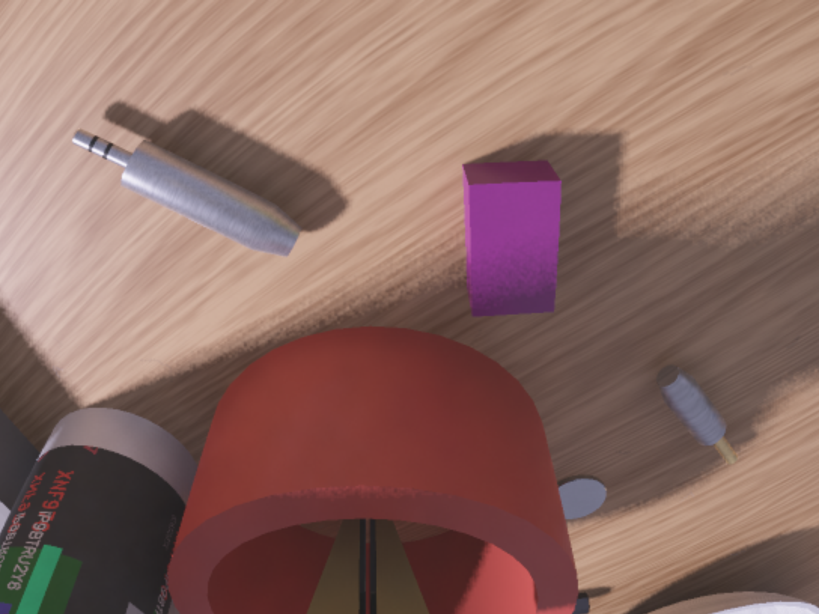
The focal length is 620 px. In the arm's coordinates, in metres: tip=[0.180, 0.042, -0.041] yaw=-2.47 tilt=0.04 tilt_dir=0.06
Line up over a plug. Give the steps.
Plug: at (199, 194)
Spot straight below the gripper: (371, 446)
Offset right in the image ≈ -0.033 m
Offset up in the image ≈ 0.077 m
Image right, in the arm's axes = (cos(yaw), sin(yaw)) = (cos(-2.47), sin(-2.47)) = (-0.783, -0.622)
Image up, in the arm's axes = (-sin(yaw), cos(yaw)) = (0.622, -0.783)
Move = offset right × image right + offset up × image up = -0.033 × (-0.783, -0.622) + 0.077 × (0.622, -0.783) = (0.074, -0.040) m
New position = tip + move = (0.180, 0.042) + (0.074, -0.040) = (0.254, 0.002) m
Length of the move = √(0.074² + (-0.040)²) = 0.084 m
Lined up before moving (within 0.02 m)? 0.084 ≥ 0.02, so no
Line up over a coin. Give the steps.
Coin: at (581, 495)
Spot straight below the gripper: (371, 446)
Offset right in the image ≈ 0.063 m
Offset up in the image ≈ -0.018 m
Image right, in the arm's axes = (cos(yaw), sin(yaw)) = (cos(-2.47), sin(-2.47)) = (-0.783, -0.622)
Image up, in the arm's axes = (-sin(yaw), cos(yaw)) = (0.622, -0.783)
Move = offset right × image right + offset up × image up = 0.063 × (-0.783, -0.622) + (-0.018) × (0.622, -0.783) = (-0.061, -0.025) m
New position = tip + move = (0.180, 0.042) + (-0.061, -0.025) = (0.119, 0.017) m
Length of the move = √((-0.061)² + (-0.025)²) = 0.066 m
Lined up before moving (within 0.02 m)? 0.066 ≥ 0.02, so no
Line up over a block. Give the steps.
Block: at (511, 237)
Spot straight below the gripper: (371, 446)
Offset right in the image ≈ 0.027 m
Offset up in the image ≈ 0.069 m
Image right, in the arm's axes = (cos(yaw), sin(yaw)) = (cos(-2.47), sin(-2.47)) = (-0.783, -0.622)
Image up, in the arm's axes = (-sin(yaw), cos(yaw)) = (0.622, -0.783)
Move = offset right × image right + offset up × image up = 0.027 × (-0.783, -0.622) + 0.069 × (0.622, -0.783) = (0.022, -0.071) m
New position = tip + move = (0.180, 0.042) + (0.022, -0.071) = (0.202, -0.029) m
Length of the move = √(0.022² + (-0.071)²) = 0.074 m
Lined up before moving (within 0.02 m)? 0.074 ≥ 0.02, so no
